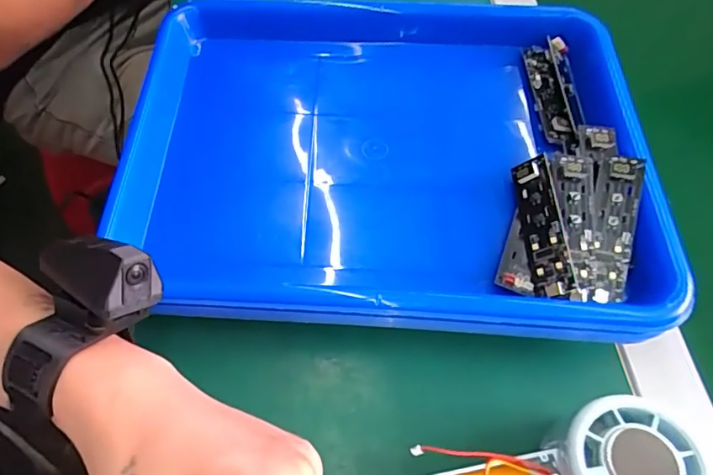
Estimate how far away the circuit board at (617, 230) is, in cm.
30.1
